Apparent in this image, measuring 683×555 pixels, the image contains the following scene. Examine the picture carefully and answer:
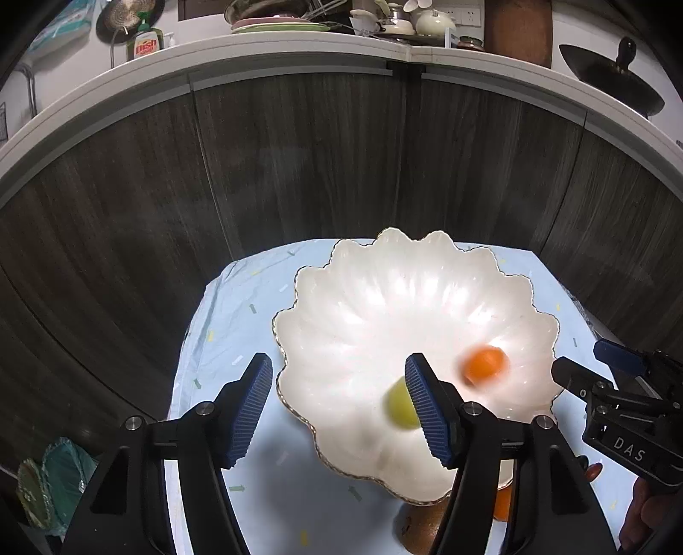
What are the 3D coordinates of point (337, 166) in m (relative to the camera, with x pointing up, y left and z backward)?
(0.244, 0.001, -0.476)

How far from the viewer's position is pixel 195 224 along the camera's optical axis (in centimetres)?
36.2

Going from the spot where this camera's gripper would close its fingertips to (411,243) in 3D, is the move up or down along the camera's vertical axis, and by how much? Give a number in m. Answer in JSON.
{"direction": "up", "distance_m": 0.091}

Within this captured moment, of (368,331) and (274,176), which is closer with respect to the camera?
(368,331)

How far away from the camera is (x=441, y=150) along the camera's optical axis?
473 millimetres

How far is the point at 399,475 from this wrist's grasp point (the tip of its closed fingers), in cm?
11.3

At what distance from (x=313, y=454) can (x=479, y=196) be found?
20.71 inches

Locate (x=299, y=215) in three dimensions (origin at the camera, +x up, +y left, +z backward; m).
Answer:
(0.146, 0.074, -0.491)

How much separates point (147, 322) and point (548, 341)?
1.957ft

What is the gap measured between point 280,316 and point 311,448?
0.12m

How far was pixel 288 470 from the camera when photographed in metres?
0.18

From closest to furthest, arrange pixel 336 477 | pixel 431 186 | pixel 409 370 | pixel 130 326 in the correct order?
pixel 409 370
pixel 336 477
pixel 130 326
pixel 431 186

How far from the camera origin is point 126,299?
33.7 cm

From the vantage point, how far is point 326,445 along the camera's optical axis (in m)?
0.16

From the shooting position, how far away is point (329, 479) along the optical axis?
181 millimetres

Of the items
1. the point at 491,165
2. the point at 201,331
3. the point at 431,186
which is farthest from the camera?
the point at 431,186

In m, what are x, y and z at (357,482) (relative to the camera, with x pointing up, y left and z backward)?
(-0.162, -0.016, -0.178)

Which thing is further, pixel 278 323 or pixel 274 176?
pixel 274 176

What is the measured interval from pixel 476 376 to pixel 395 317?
115mm

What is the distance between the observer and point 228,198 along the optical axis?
37.7 centimetres

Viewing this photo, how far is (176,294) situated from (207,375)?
0.770 ft

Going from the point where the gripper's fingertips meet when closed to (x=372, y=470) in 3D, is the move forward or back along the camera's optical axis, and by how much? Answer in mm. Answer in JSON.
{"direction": "forward", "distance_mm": 20}

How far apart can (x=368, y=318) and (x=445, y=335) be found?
0.296 ft

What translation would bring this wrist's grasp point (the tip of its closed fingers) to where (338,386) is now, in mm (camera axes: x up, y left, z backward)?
(-54, -1, -102)

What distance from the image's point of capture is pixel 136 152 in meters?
0.23

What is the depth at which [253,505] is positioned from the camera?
0.519 feet

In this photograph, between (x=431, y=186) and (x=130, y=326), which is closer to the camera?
(x=130, y=326)
